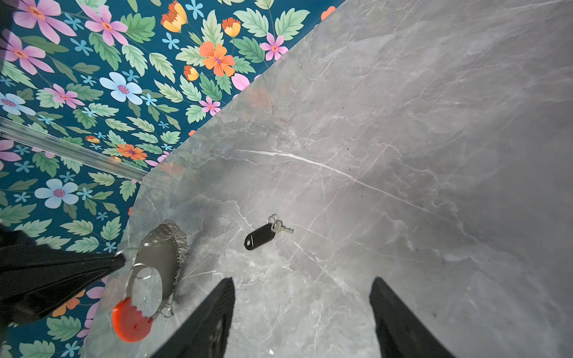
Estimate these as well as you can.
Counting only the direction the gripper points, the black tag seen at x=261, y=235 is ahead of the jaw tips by 14 cm.
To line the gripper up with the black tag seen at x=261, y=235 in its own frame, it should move 5 cm left and 10 cm down.
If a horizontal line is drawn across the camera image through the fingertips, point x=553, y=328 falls below it.
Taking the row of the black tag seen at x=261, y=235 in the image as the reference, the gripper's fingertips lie below it.
